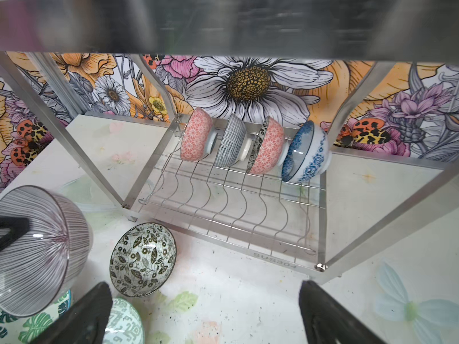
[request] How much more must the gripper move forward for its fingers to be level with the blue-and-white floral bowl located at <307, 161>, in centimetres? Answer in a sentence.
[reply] Along the gripper's pointing direction, the blue-and-white floral bowl located at <307, 161> lies ahead of the fingertips by 24.3 centimetres.
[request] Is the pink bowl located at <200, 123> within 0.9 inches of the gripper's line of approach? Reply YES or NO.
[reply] YES
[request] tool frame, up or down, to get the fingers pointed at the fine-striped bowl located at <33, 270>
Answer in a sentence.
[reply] In the gripper's own frame, the vertical direction toward the fine-striped bowl located at <33, 270> is down.
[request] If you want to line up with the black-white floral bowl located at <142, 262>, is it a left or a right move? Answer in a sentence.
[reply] With the gripper as reference, the black-white floral bowl located at <142, 262> sits to the left.
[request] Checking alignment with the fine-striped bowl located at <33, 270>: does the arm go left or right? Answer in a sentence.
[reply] In this image, the fine-striped bowl located at <33, 270> sits on the gripper's left.
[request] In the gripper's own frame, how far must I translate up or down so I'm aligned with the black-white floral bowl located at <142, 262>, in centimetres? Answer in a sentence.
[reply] For the arm to point straight at the black-white floral bowl located at <142, 262>, its up/down shift in the end effector's frame is 21.0 centimetres down.
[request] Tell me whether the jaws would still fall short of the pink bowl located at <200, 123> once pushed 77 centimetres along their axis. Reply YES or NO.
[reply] NO
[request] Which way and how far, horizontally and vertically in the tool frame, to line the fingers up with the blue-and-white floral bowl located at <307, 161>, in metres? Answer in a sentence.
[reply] The sideways and vertical offset from the gripper's axis to the blue-and-white floral bowl located at <307, 161> is 0.177 metres right and 0.031 metres down.
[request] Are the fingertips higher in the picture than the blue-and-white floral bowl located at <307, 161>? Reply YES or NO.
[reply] NO.
